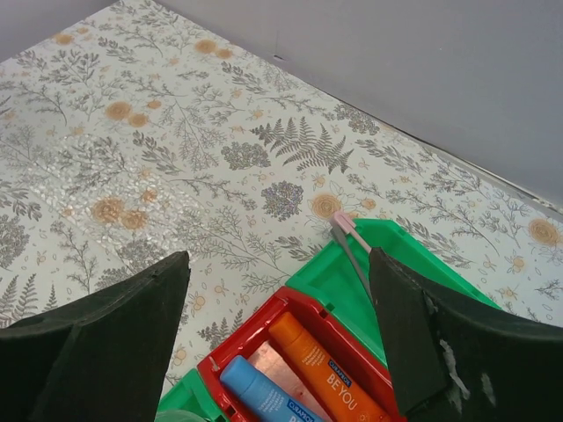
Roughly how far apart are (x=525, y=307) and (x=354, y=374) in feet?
0.766

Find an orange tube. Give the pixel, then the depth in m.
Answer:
(321, 370), 0.324 m

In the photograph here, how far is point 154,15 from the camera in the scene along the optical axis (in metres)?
0.666

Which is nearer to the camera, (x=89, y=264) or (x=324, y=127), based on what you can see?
(x=89, y=264)

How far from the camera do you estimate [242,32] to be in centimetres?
61.6

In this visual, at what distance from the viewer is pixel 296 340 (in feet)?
1.067

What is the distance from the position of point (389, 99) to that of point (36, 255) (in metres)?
0.532

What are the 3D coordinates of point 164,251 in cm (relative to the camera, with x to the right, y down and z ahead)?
(-14.5, 4.5, 42.5)

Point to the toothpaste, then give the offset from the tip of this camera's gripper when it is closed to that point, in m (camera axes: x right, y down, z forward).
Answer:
(256, 390), offset (-0.021, 0.136, 0.153)

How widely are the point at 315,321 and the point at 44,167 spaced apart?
43.1cm

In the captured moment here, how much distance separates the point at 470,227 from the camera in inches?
17.91

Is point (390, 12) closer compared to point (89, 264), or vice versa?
point (89, 264)

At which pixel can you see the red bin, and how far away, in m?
(247, 334), 0.344 m

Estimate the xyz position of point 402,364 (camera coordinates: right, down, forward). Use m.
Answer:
(0.038, 0.048, 0.109)

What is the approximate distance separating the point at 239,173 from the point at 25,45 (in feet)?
1.689

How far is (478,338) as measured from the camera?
67 millimetres

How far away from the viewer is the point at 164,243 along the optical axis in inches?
16.96

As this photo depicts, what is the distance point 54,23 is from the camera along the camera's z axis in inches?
26.06

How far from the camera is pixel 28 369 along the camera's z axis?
2.21 inches

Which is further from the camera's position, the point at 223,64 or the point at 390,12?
the point at 223,64
